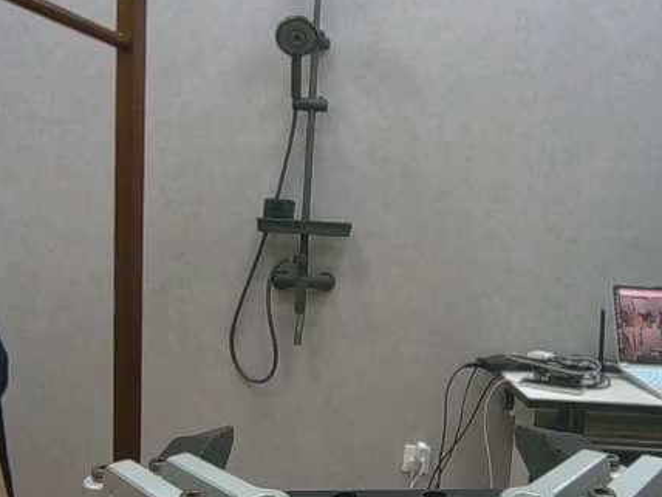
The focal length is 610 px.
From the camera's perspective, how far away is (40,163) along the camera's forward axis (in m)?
1.924

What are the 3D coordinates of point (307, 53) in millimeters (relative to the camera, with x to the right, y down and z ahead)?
(-66, -538, 1739)

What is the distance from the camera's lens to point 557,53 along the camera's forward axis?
1885 mm

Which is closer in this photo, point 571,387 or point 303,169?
point 571,387

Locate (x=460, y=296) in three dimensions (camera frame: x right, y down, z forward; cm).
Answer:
(40.6, 15.2, 190.1)

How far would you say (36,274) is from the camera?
192.8cm

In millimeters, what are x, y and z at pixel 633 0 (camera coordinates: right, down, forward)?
(917, -749, 1877)

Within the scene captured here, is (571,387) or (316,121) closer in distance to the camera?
(571,387)

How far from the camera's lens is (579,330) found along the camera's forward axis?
1.893 metres

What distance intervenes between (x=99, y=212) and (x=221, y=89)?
1.769 feet

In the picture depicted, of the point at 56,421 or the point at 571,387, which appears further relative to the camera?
the point at 56,421

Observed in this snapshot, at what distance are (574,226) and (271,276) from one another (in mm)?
954

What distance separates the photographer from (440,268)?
6.236 ft

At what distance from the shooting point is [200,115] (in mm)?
1912

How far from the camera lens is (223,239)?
1.914m

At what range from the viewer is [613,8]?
1.879m

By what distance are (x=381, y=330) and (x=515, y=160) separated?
26.44 inches

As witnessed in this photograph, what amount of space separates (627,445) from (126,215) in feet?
4.034

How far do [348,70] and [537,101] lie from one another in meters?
0.585

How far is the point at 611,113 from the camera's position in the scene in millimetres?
1883

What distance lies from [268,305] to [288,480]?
1.871 ft
